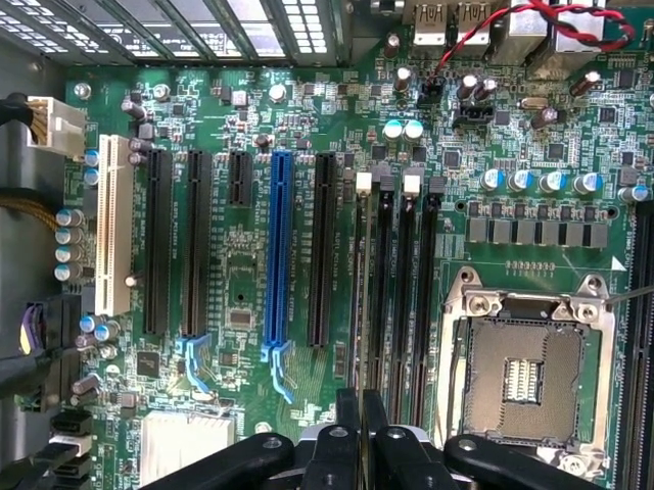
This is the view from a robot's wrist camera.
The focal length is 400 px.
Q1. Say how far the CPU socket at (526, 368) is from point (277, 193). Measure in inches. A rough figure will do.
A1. 6 in

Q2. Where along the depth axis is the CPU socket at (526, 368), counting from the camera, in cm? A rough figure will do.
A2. 19 cm

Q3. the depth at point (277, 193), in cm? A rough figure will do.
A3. 19 cm

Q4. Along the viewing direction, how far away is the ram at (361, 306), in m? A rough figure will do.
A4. 0.19 m

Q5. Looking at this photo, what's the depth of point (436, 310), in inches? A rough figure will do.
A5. 7 in

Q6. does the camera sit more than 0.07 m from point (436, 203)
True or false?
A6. true

